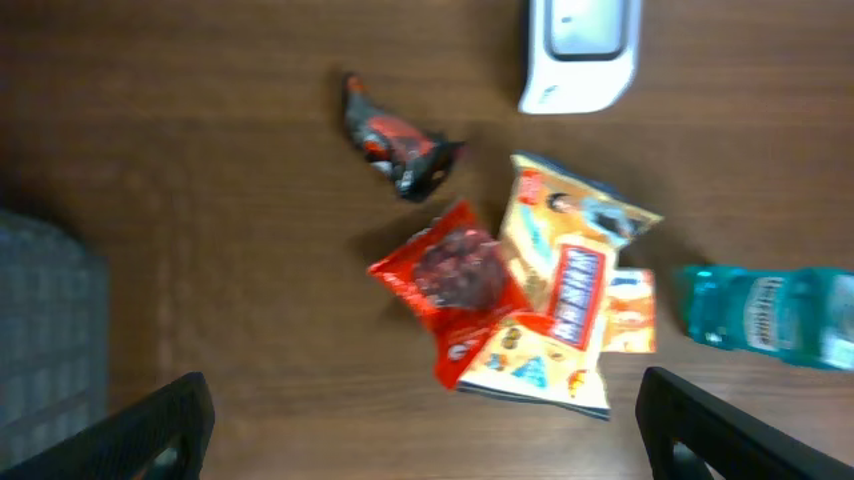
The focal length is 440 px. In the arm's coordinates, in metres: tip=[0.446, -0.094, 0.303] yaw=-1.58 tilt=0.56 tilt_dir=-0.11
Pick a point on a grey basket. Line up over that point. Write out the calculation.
Grey basket: at (55, 302)
Spot straight below the gripper: (405, 311)
Offset right in the image ≈ -0.257 m
Offset up in the image ≈ 0.011 m
Image right, in the arm's axes = (cos(yaw), sin(yaw)) = (cos(-1.58), sin(-1.58)) = (-0.009, -1.000)
Image up, in the arm's axes = (-sin(yaw), cos(yaw)) = (1.000, -0.009)
Move = offset right × image right + offset up × image up = -0.257 × (-0.009, -1.000) + 0.011 × (1.000, -0.009) = (0.013, 0.257) m
Target = tip + move = (0.446, -0.094) + (0.013, 0.257) = (0.459, 0.163) m
Distance to move = √(0.013² + 0.257²) = 0.257 m
Lined up before moving (within 0.02 m)? 0.257 ≥ 0.02, so no
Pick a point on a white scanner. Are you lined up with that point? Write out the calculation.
White scanner: at (582, 31)
Spot straight below the gripper: (405, 311)
Offset right in the image ≈ 0.145 m
Offset up in the image ≈ 0.238 m
Image right, in the arm's axes = (cos(yaw), sin(yaw)) = (cos(-1.58), sin(-1.58)) = (-0.009, -1.000)
Image up, in the arm's axes = (-sin(yaw), cos(yaw)) = (1.000, -0.009)
Move = offset right × image right + offset up × image up = 0.145 × (-0.009, -1.000) + 0.238 × (1.000, -0.009) = (0.237, -0.147) m
Target = tip + move = (0.446, -0.094) + (0.237, -0.147) = (0.683, -0.241) m
Distance to move = √(0.237² + (-0.147)²) = 0.279 m
Lined up (within 0.02 m)? 0.279 ≥ 0.02, so no
